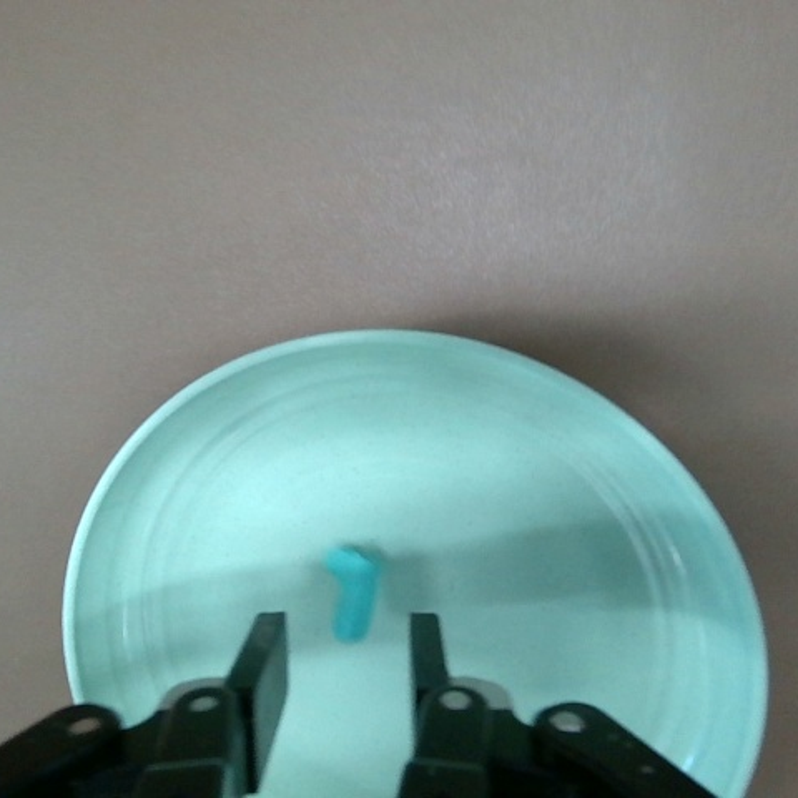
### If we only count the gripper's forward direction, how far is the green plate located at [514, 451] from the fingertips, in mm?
About 19 mm.

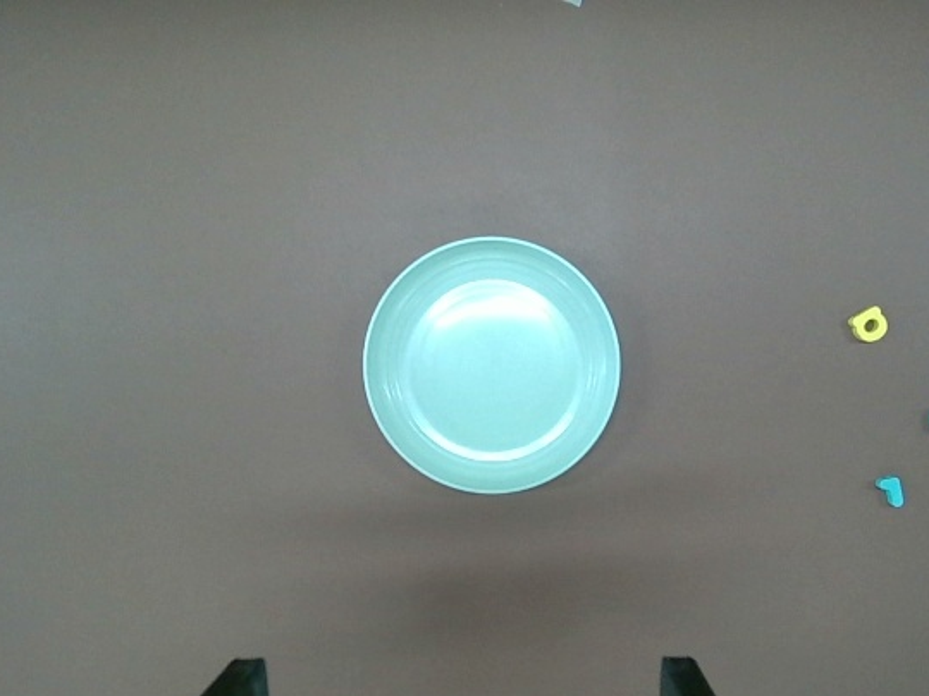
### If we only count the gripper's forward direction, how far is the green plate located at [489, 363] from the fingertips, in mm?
About 374 mm.

